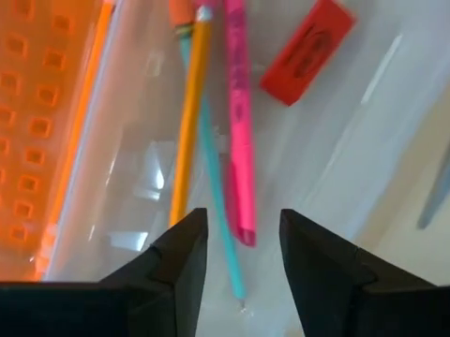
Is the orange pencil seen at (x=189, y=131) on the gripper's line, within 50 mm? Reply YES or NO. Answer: YES.
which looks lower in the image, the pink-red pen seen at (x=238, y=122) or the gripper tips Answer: In the image, the gripper tips appear lower than the pink-red pen seen at (x=238, y=122).
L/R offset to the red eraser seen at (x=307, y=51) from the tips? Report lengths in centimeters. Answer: 3.1 cm to the right, approximately.
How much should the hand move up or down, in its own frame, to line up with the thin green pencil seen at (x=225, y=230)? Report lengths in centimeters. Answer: The gripper's vertical error to the thin green pencil seen at (x=225, y=230), expressed in its own frame, is 4.5 cm down.
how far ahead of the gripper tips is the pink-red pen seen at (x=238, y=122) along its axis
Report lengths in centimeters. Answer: Around 5.5 cm to go.
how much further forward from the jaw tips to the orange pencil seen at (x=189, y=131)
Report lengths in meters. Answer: The orange pencil seen at (x=189, y=131) is 0.050 m ahead.
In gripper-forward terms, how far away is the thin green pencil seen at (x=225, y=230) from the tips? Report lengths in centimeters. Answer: Around 7.0 cm forward.
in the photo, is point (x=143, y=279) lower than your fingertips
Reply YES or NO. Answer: YES.
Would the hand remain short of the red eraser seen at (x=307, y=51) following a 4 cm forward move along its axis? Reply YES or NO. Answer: YES.
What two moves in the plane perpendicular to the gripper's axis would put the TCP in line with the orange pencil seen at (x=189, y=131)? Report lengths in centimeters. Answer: The sideways and vertical offset from the gripper's axis to the orange pencil seen at (x=189, y=131) is 2.6 cm to the left and 2.3 cm up.
